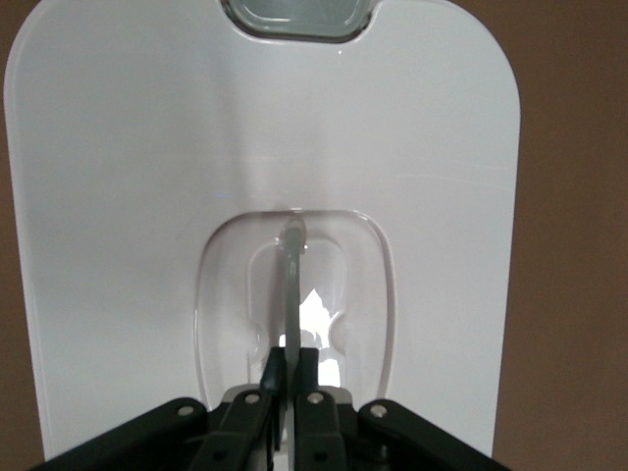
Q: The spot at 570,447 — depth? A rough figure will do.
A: It's 17 inches away.
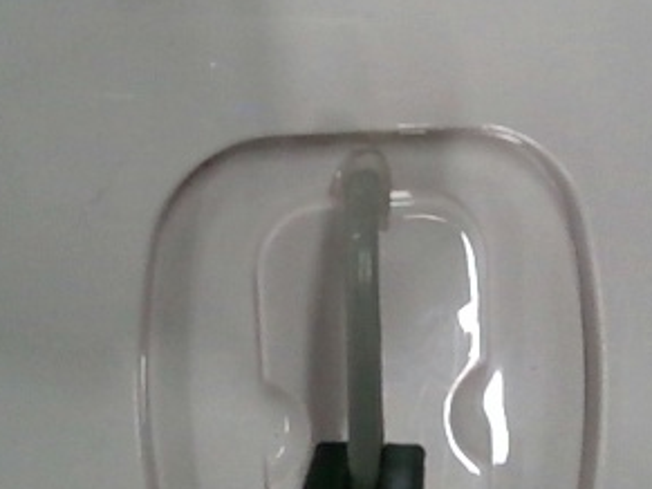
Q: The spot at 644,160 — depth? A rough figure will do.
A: It's 7 inches away.
